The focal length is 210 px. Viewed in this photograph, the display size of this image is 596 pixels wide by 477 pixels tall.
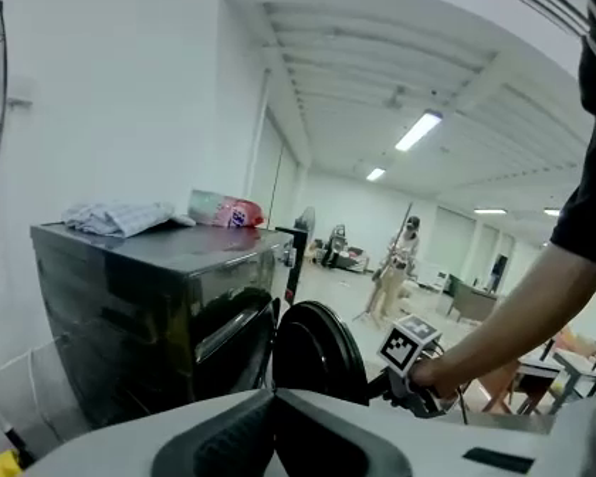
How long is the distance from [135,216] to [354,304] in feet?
11.339

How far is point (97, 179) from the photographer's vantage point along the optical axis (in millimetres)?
651

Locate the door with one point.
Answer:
[315, 349]

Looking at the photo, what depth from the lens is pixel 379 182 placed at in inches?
217.44

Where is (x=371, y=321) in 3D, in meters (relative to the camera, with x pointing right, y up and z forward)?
(1.086, -1.165, 2.904)

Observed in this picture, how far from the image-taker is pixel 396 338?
32.0cm

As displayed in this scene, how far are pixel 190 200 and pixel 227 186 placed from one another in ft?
4.291

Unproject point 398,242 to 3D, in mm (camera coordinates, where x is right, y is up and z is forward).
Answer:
(1363, -15, 2867)

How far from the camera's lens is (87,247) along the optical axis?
236mm

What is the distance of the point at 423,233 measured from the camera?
5.266 m

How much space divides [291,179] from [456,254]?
15.182 feet

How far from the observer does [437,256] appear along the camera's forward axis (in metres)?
5.202

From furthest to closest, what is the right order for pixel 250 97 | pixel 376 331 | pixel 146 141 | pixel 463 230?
pixel 463 230 → pixel 376 331 → pixel 250 97 → pixel 146 141

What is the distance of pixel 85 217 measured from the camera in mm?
316

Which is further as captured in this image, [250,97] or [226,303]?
[250,97]

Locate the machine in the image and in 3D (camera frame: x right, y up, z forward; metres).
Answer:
(153, 301), at (-0.171, -0.070, 0.213)

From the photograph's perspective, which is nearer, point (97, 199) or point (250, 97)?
point (97, 199)

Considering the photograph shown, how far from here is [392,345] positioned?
321mm

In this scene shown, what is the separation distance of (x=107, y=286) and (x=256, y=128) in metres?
2.302
